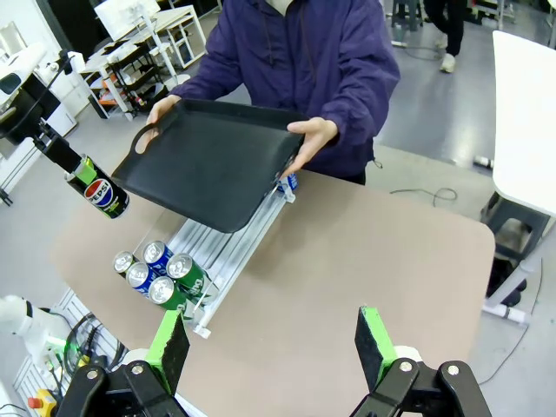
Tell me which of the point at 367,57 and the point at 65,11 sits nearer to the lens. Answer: point at 367,57
